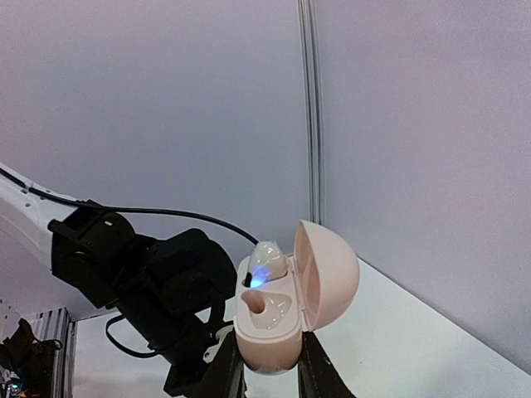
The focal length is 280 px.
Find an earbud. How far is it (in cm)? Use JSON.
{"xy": [268, 261], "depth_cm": 9.0}
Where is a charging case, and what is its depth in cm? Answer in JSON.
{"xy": [297, 303], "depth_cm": 7.9}
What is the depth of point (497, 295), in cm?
35.1
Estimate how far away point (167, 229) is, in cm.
62.7
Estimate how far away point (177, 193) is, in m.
0.616
